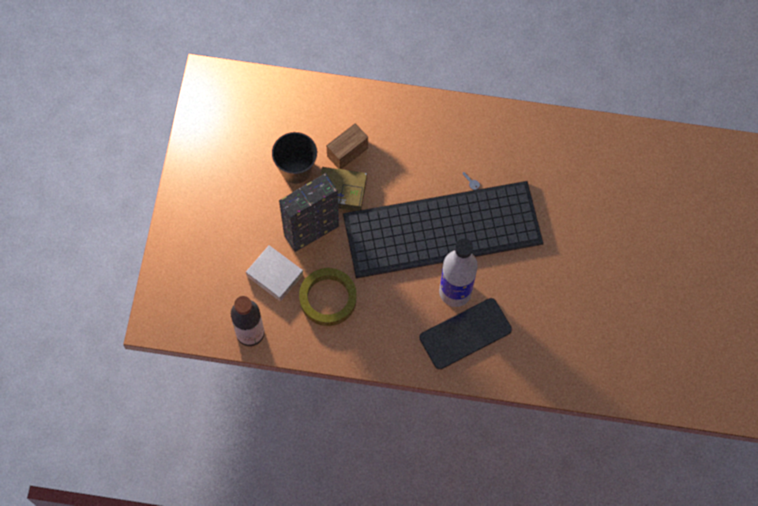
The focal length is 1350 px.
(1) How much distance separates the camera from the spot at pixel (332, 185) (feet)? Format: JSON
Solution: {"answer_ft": 7.8}
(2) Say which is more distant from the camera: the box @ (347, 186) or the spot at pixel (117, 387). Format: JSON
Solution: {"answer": "spot at pixel (117, 387)"}
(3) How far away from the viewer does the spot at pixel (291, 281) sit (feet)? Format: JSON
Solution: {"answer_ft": 8.1}
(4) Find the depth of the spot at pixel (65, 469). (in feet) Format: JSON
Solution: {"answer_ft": 10.3}
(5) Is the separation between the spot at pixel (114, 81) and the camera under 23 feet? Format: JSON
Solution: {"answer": true}
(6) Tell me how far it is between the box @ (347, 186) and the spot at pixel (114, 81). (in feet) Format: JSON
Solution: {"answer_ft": 3.9}
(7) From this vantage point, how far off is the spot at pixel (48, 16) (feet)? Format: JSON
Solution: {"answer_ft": 11.7}
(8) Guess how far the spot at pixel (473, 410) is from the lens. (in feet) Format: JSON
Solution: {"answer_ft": 10.5}
